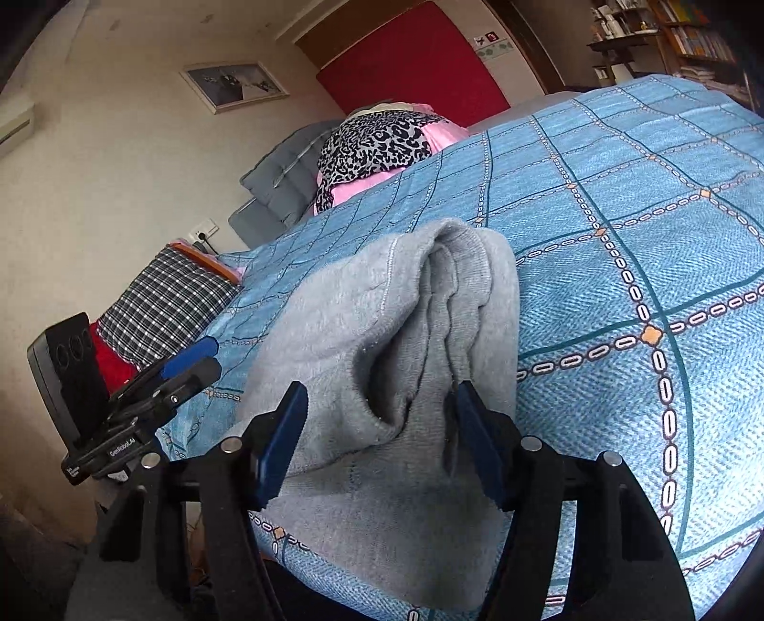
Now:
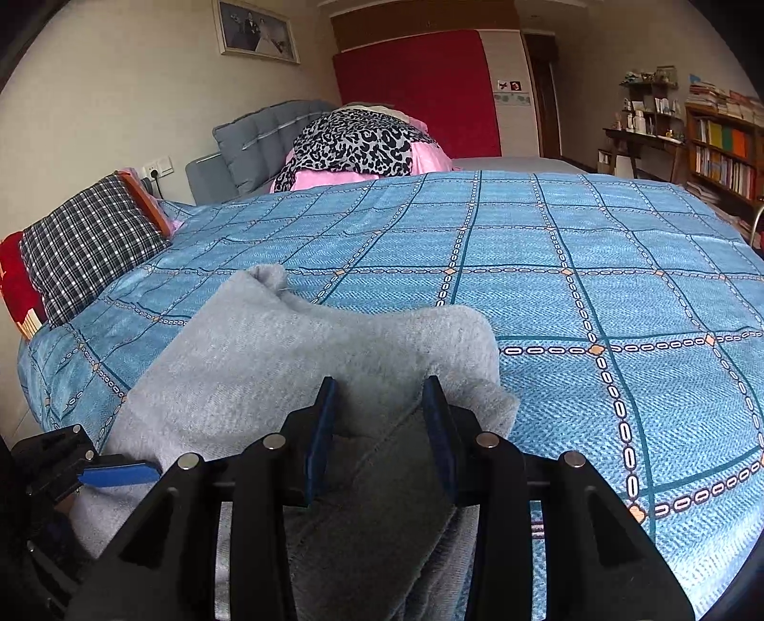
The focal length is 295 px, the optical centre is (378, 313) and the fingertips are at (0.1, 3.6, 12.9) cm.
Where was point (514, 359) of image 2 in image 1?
[534, 259]
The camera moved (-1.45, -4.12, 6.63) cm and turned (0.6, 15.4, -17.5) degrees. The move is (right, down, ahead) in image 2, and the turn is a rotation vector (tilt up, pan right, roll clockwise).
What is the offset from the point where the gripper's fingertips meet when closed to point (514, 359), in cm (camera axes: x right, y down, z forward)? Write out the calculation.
In image 1: (534, 259)
Lens distortion: too large to triangulate
Depth by eye ≈ 17.9 cm
Right of the camera ≈ 9.0 cm
Down from the camera ≈ 3.1 cm
From the fingertips = (right, down, depth) - fingertips = (9.0, 3.1, 17.9) - (0.1, 3.6, 12.9) = (8.9, -0.5, 5.0) cm
If I closed now, would that point be between the fingertips? no
